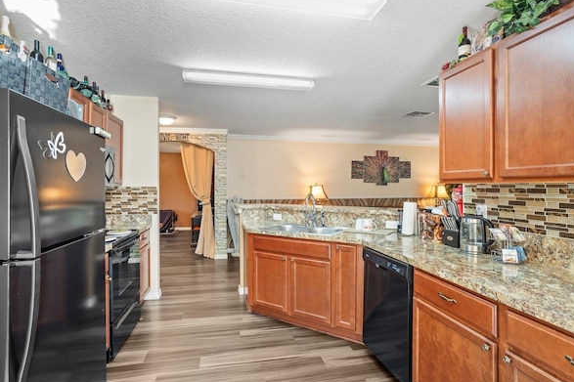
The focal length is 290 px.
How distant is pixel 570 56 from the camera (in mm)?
1238

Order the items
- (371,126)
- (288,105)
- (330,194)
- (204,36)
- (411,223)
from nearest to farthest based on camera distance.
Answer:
(204,36)
(411,223)
(288,105)
(371,126)
(330,194)

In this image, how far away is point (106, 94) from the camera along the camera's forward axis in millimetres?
3400

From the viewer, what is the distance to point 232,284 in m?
4.07

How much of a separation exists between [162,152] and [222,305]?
6868mm

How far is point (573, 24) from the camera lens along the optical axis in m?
1.22

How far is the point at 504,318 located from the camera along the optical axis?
1.23m

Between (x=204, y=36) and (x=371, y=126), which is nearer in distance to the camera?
(x=204, y=36)

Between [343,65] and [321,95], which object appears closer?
[343,65]

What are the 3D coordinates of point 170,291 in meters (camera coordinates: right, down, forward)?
(-1.50, 1.30, 3.81)

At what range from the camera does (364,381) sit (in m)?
2.05

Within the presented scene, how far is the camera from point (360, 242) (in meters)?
2.42

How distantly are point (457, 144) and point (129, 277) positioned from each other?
2.92 metres

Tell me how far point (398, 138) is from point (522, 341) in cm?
613

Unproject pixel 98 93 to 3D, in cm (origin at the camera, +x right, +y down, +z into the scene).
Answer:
(-176, -91, 274)

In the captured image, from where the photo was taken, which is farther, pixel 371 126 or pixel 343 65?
pixel 371 126

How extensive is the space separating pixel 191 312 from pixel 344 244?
74.1 inches

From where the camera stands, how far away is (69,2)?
5.72 feet

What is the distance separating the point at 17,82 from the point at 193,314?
104 inches

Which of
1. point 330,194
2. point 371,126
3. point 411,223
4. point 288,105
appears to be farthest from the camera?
point 330,194

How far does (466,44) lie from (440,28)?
233 mm

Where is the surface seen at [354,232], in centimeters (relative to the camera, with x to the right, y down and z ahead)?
(67, 41, 291)

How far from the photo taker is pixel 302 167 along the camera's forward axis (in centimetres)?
662
